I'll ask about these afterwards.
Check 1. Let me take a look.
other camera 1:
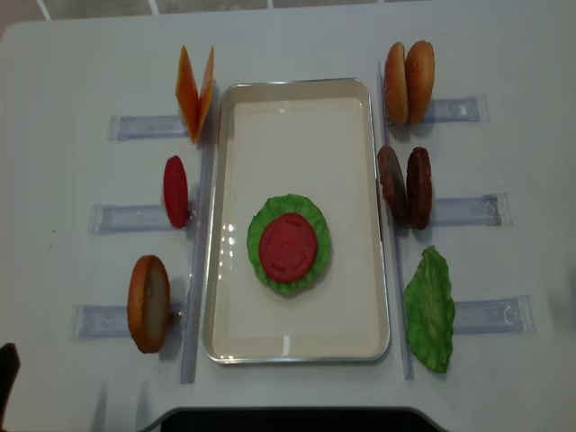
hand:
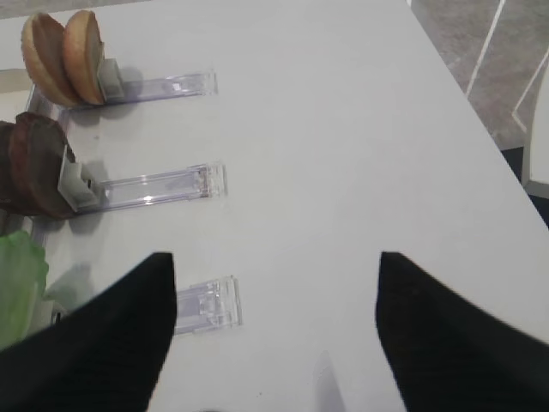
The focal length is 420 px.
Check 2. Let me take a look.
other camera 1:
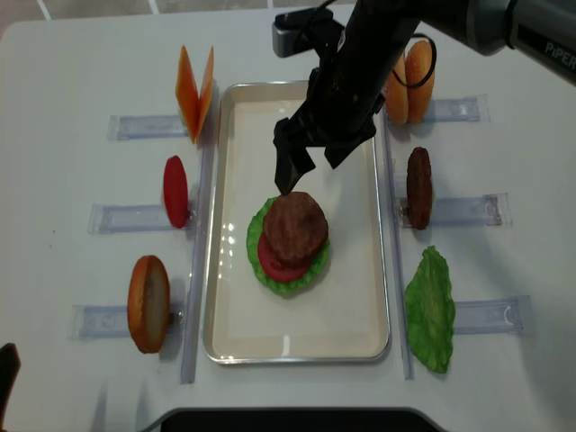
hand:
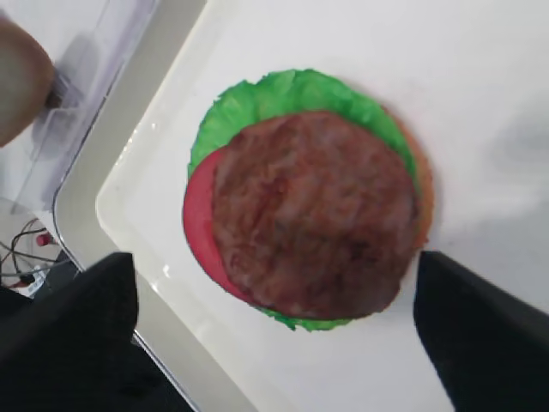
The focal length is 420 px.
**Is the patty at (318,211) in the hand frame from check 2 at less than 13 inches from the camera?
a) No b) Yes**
b) Yes

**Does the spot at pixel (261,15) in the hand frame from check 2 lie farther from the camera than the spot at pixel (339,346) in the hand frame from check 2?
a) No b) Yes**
b) Yes

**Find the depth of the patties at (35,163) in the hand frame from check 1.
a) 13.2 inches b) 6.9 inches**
a) 13.2 inches

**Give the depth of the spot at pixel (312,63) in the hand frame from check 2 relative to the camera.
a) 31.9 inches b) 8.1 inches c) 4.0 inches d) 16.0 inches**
b) 8.1 inches

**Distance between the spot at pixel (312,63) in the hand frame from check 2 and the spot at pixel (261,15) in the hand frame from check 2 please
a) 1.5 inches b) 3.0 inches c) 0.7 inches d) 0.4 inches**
a) 1.5 inches

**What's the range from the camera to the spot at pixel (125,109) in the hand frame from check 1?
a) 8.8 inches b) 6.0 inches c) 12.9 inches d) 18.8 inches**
d) 18.8 inches

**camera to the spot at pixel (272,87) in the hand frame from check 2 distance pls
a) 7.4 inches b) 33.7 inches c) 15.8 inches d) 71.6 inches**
a) 7.4 inches

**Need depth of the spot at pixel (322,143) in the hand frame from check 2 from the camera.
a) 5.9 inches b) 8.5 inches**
a) 5.9 inches

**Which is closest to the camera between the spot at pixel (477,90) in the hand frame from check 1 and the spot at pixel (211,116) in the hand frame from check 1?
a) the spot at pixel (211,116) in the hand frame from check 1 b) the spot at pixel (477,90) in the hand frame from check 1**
a) the spot at pixel (211,116) in the hand frame from check 1

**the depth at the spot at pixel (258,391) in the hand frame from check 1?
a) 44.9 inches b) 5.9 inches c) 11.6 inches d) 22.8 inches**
c) 11.6 inches

